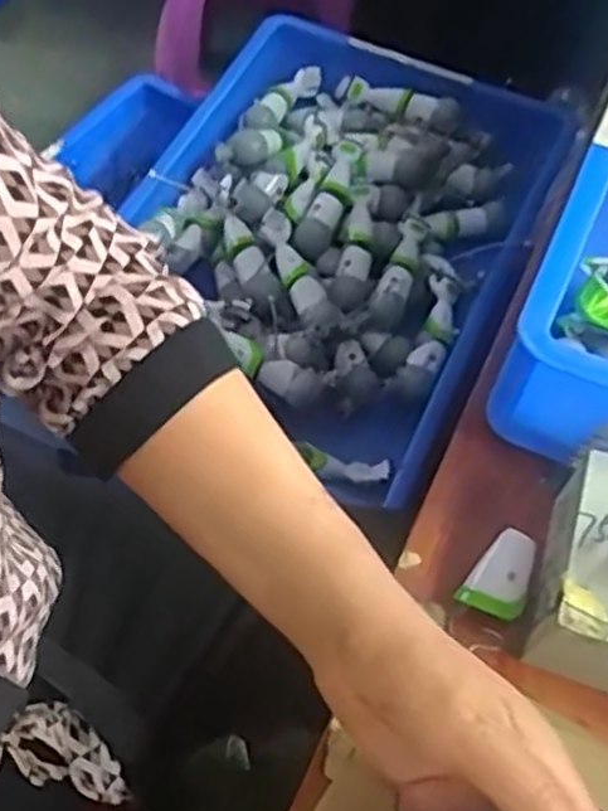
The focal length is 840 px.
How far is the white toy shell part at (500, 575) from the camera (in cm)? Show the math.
Opposite edges: (531, 538), (478, 612)
Real size ≈ 4.3 cm
Size in pixels = sqrt((531 - 478)^2 + (612 - 538)^2) = 91 px
Depth = focal length * real size / size in pixels = 840 * 4.3 / 91 = 39.7 cm
